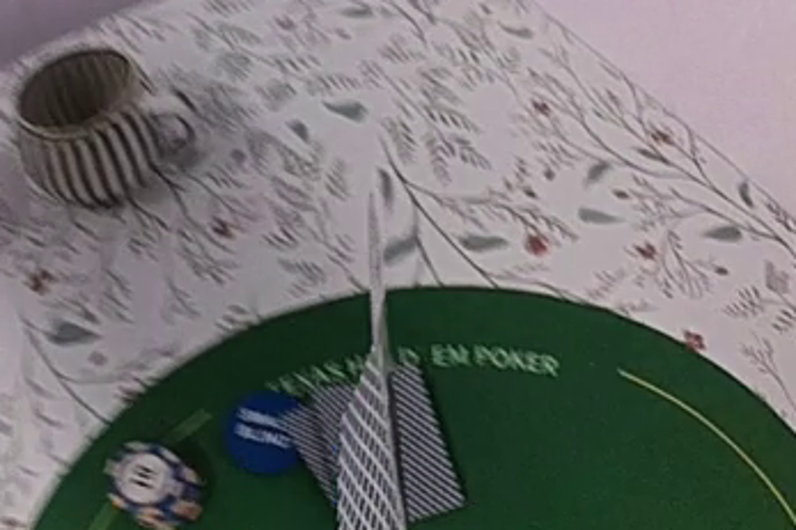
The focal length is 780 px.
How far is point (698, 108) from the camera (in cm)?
55.1
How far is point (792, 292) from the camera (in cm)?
47.9
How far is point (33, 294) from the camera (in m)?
0.459
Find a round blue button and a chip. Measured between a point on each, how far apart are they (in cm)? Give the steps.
Round blue button: at (260, 443), depth ≈ 40.3 cm
Chip: at (154, 485), depth ≈ 36.9 cm
Offset across the image ≈ 5.1 cm
Depth offset = 40.3 − 36.9 = 3.4 cm
Straight-line distance = √(offset across the image² + depth offset²) = √(5.1² + 3.4²) = 6.1 cm
